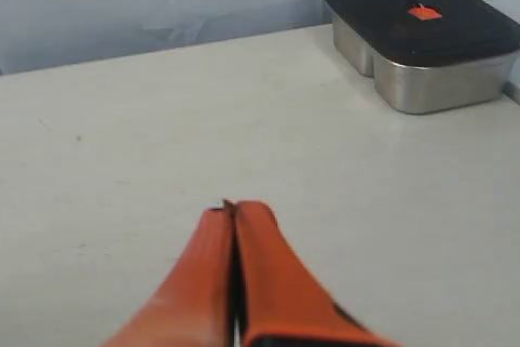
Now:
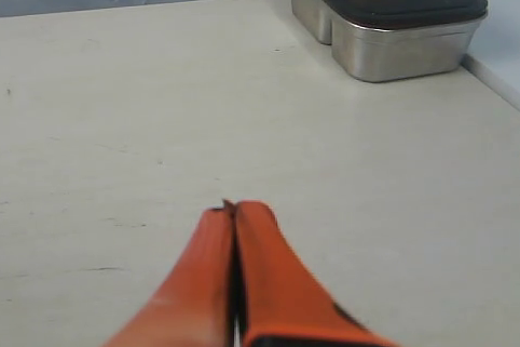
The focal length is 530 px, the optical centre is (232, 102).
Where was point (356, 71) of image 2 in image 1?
[399, 105]
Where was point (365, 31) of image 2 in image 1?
[405, 69]
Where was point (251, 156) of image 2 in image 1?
[302, 193]
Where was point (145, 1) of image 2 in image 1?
[194, 40]
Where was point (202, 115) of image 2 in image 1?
[254, 154]
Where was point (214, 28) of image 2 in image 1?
[260, 66]
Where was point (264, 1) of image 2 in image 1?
[307, 35]
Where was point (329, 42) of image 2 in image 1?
[371, 75]
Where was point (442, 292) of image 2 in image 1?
[488, 324]
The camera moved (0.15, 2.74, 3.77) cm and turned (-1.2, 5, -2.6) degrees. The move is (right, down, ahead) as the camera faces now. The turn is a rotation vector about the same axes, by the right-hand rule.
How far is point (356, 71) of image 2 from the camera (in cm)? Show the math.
Same point in image 1: (399, 105)
Lens distortion: small
Corrected for the turn = (399, 105) rotated by (1.2, -5, 2.6) degrees = (349, 100)
Parallax in y = 100 - 71 = 29 px
Pixels from centre = 100 - 102 = -2 px
Depth = (focal length * move down - pixels from centre * move ahead) / parallax = (530 * 2.74 - (-2) * 3.77) / 29 = (1452.2 - (-7.54)) / 29 = 1459.74 / 29 = 50.3 cm
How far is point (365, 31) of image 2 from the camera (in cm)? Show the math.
Same point in image 1: (405, 69)
Lens distortion: small
Corrected for the turn = (405, 69) rotated by (1.2, -5, 2.6) degrees = (357, 65)
Parallax in y = 65 - 31 = 34 px
Pixels from centre = 65 - 102 = -37 px
Depth = (focal length * move down - pixels from centre * move ahead) / parallax = (530 * 2.74 - (-37) * 3.77) / 34 = (1452.2 - (-139.49)) / 34 = 1591.69 / 34 = 46.8 cm
